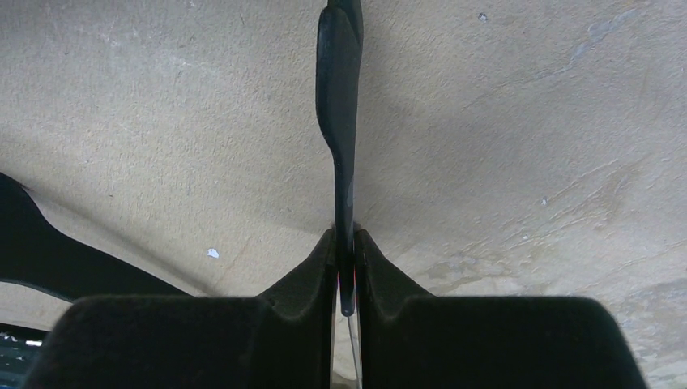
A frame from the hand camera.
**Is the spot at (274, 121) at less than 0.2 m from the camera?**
yes

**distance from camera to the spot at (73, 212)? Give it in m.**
0.142 m

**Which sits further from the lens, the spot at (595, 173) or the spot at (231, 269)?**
the spot at (231, 269)

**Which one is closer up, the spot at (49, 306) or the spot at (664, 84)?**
the spot at (664, 84)

